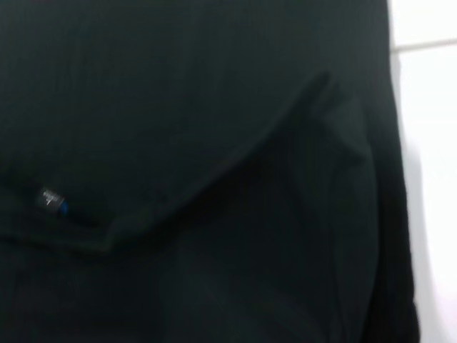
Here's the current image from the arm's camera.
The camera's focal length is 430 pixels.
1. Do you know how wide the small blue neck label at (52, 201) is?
1.4 centimeters.
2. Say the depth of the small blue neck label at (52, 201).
32.3 centimeters.
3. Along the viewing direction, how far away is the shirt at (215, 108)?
32.3 centimeters.
